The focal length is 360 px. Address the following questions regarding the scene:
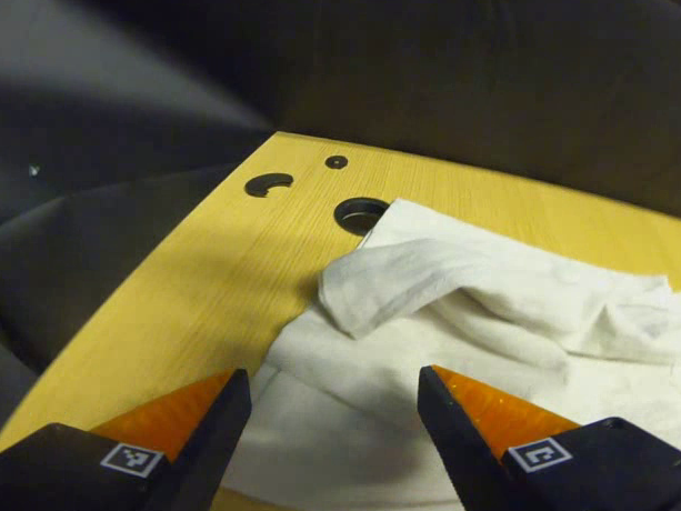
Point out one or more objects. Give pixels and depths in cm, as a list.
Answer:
- trousers (509, 329): 18.6 cm

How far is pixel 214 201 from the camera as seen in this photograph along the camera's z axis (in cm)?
30.1

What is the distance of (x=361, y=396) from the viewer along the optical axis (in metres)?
0.174

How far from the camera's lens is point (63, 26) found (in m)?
0.209

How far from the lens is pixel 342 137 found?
386mm

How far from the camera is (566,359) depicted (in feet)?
0.576

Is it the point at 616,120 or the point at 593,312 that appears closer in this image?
the point at 593,312

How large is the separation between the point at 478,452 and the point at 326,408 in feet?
0.328

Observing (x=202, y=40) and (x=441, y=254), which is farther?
(x=202, y=40)

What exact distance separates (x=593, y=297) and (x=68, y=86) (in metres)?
0.525

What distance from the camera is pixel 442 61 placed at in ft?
0.857

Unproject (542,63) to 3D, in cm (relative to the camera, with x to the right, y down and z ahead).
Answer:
(18.1, -18.2, 23.1)

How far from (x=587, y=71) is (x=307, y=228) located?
300 mm

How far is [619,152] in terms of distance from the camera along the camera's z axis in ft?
0.929

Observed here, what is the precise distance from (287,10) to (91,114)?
25.6 cm

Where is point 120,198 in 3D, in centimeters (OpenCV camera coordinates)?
(-28.6, -7.6, 39.3)

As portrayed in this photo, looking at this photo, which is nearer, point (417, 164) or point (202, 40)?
point (202, 40)

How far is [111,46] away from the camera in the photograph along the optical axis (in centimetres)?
25.4
